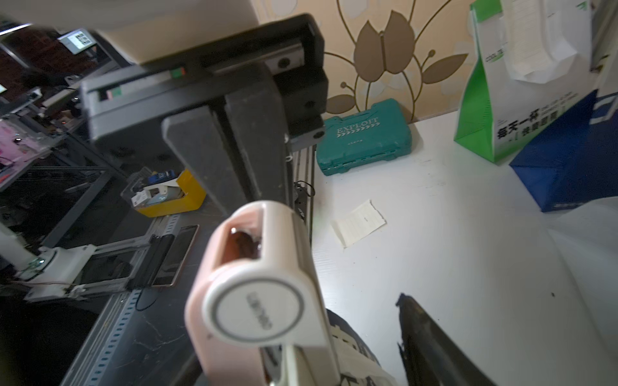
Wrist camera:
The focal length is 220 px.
To be level with the lined cream receipt near (x=351, y=228), the gripper must still advance 32.8 centimetres.
Measured left/right from the fingertips, the lined cream receipt near (x=351, y=228) sits 7.8 centimetres right.
